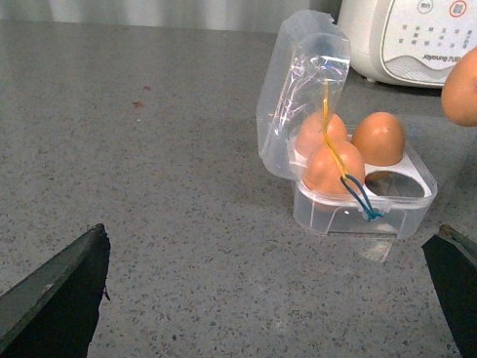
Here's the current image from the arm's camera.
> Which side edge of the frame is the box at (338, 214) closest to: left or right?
right
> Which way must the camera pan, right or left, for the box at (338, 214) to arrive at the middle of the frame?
right
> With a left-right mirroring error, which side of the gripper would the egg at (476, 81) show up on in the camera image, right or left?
left
